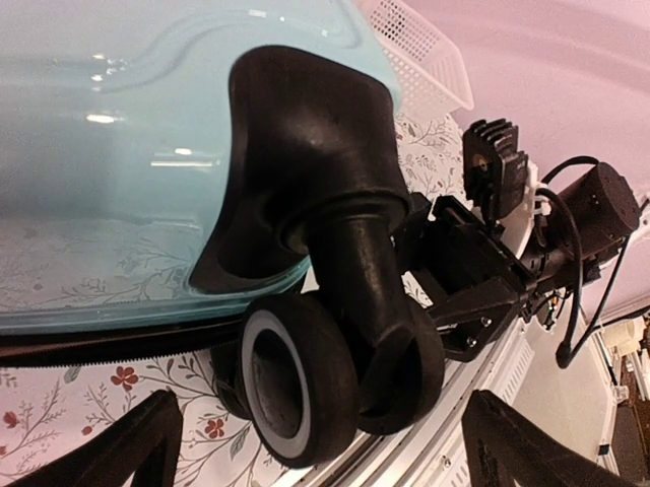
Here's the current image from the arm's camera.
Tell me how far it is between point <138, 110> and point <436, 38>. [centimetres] 84.2 centimetres
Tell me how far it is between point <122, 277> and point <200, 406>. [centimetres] 18.9 centimetres
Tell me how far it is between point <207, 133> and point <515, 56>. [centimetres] 81.7 centimetres
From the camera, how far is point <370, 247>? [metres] 0.088 metres
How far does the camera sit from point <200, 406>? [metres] 0.230 metres
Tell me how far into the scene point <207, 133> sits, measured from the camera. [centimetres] 6.8 centimetres
